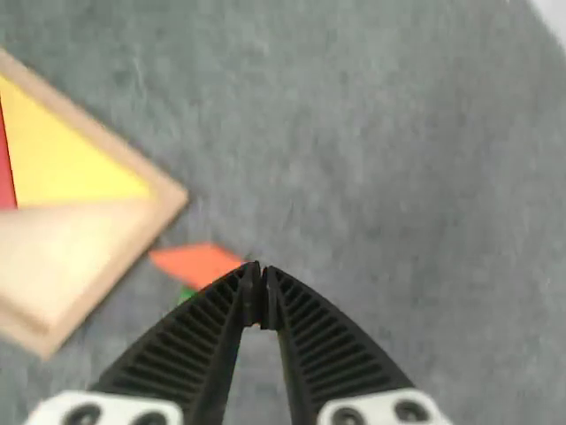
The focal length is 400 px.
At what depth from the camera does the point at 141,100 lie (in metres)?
0.219

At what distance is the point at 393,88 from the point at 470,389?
22.0 cm

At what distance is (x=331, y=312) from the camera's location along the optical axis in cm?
10.2

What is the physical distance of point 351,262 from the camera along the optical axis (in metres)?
0.259

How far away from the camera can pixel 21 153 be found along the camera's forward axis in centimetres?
20.1

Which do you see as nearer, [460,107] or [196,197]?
[196,197]

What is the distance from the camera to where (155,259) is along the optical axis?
22.2 centimetres

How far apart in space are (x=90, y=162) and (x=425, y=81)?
204 millimetres

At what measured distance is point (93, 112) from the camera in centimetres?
21.5

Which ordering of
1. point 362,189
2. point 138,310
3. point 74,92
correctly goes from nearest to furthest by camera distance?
1. point 74,92
2. point 138,310
3. point 362,189

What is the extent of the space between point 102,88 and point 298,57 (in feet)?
0.363

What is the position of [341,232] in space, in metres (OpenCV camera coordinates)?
(0.032, 0.013, 0.255)

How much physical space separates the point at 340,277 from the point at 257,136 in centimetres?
10.3

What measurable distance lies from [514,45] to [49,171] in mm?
294

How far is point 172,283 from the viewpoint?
0.234 meters

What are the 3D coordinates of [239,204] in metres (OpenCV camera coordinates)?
(-0.031, -0.005, 0.238)

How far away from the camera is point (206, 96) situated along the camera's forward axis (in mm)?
227

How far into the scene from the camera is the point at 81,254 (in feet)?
0.720

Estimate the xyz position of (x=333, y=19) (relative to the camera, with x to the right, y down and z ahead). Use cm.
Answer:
(2.5, -11.5, 23.9)

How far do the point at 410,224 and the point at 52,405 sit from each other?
9.11 inches

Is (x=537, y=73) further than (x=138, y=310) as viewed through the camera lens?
Yes

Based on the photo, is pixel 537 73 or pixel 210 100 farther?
pixel 537 73

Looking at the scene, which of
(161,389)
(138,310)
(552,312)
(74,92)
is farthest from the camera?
(552,312)
